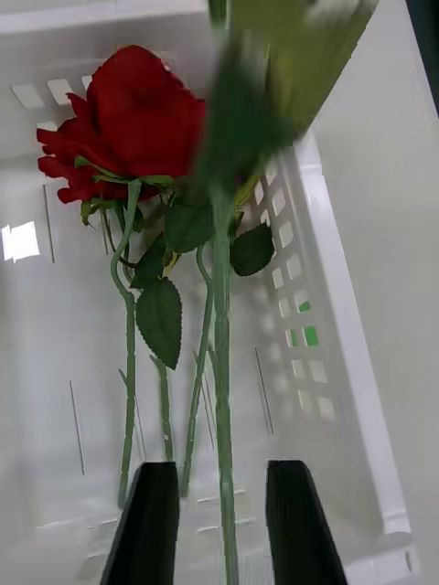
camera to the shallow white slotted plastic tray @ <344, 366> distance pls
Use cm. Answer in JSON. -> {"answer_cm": 21.3}
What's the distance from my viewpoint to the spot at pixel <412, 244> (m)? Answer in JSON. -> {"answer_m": 0.336}
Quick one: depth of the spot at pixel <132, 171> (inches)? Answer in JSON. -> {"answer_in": 8.7}
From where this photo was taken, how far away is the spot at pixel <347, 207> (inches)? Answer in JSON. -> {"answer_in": 13.3}
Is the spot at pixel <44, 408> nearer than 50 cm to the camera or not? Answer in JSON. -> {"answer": true}
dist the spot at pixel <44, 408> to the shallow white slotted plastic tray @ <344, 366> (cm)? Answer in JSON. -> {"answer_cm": 23.8}
